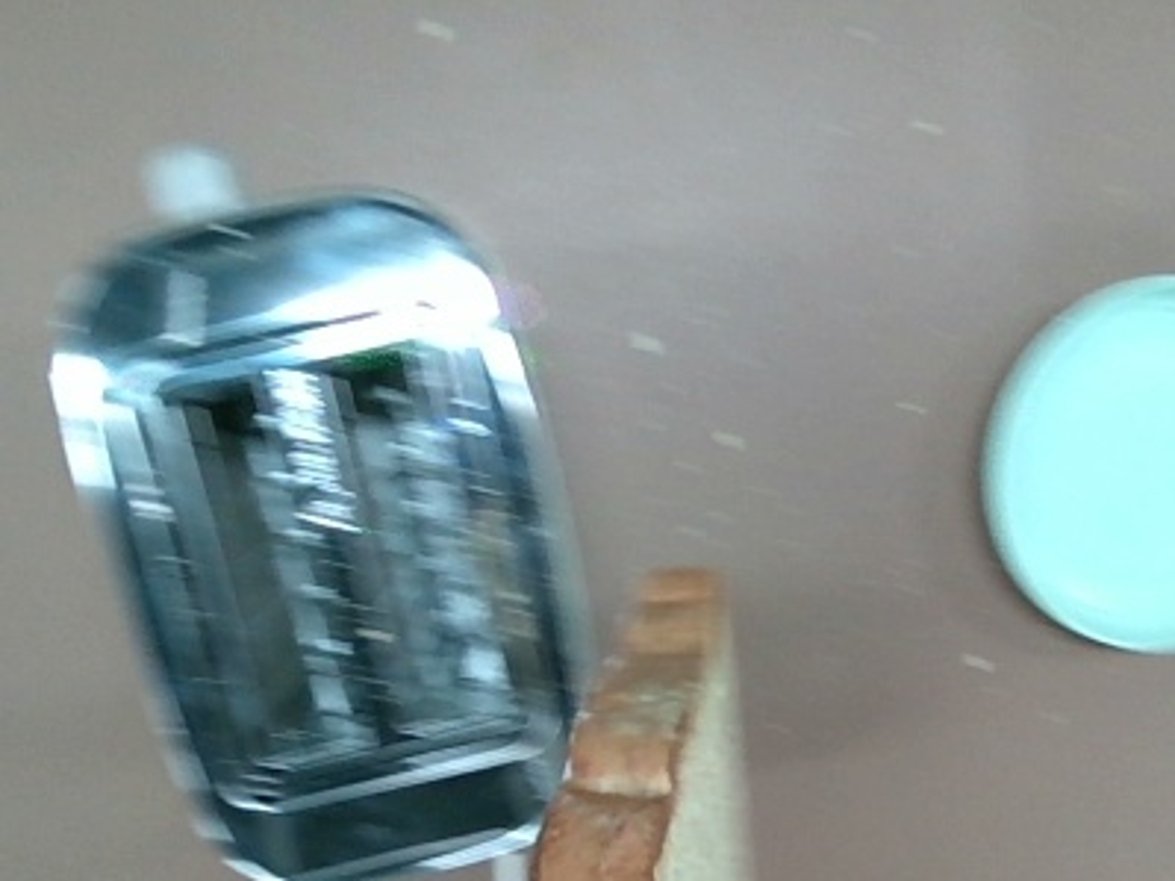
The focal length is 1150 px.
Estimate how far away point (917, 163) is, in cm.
58.4
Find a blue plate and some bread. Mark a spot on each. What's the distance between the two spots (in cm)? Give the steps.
Blue plate: pixel (1167, 472), depth ≈ 62.3 cm
Bread: pixel (643, 855), depth ≈ 16.4 cm
Difference across the image ≈ 29.6 cm
Depth difference = 62.3 − 16.4 = 45.9 cm
Total distance = √(difference across the image² + depth difference²) = √(29.6² + 45.9²) = 54.6 cm
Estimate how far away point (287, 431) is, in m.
0.397
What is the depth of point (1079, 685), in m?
0.643
